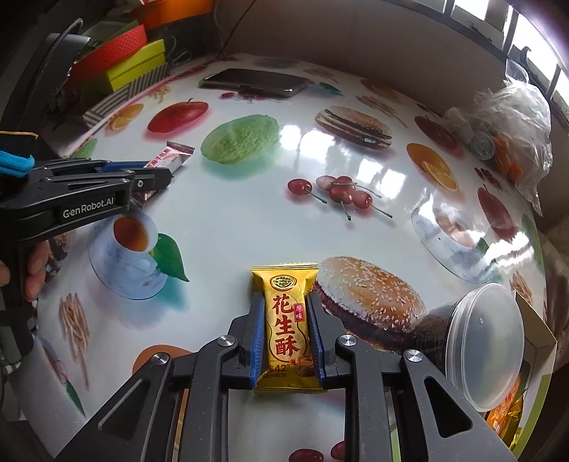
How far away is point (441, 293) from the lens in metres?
0.134

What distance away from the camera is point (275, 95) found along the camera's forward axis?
25.2cm

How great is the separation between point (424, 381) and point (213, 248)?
141mm

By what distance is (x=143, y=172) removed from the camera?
0.137 meters

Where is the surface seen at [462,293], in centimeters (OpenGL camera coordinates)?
(14.8, -4.2, -13.3)

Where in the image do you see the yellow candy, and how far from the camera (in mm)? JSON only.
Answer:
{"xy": [286, 320], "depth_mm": 105}

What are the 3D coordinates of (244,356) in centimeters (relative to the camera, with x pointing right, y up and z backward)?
(-1.5, -4.3, -7.4)

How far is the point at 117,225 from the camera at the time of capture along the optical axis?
15.0 cm

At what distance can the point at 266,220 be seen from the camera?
15.7 cm

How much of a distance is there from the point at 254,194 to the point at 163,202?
0.078 m

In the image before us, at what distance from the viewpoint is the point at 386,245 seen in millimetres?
151

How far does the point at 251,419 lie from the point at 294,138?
0.236 m

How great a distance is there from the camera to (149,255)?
0.140 m

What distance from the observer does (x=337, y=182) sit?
0.581 feet

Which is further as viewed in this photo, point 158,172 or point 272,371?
point 158,172

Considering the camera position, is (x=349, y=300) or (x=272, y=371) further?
(x=349, y=300)

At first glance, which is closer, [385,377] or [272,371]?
[385,377]

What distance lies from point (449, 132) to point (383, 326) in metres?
0.353

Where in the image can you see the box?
(536, 341)
